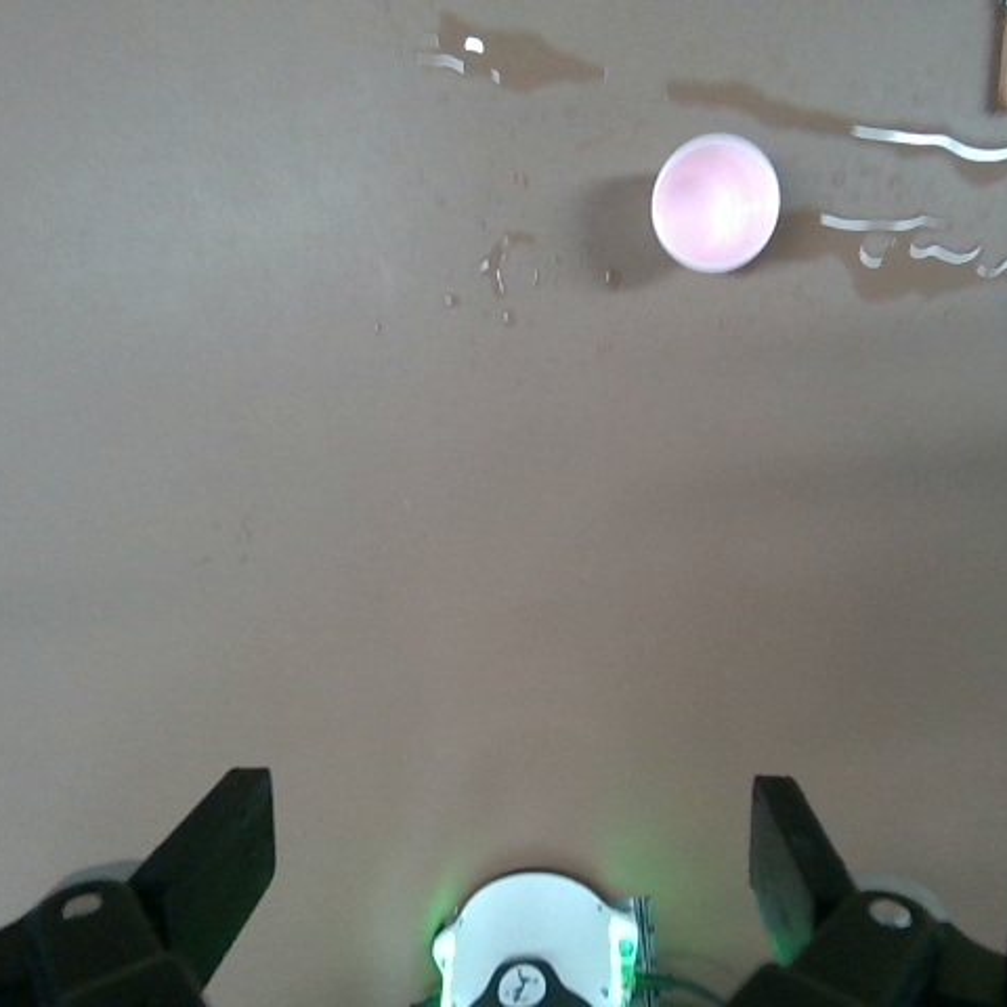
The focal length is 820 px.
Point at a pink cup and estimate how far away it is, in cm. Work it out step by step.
Position in the image: (718, 194)
Opposite edges: (715, 135), (715, 271)
Size in the image = 271 - 135 = 136 px
True size ≈ 8.1 cm
Depth = focal length · true size / size in the image = 820 · 8.1 / 136 = 48.8 cm
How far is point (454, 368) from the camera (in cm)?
59.9
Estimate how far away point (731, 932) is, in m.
0.758
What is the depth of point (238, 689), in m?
0.678
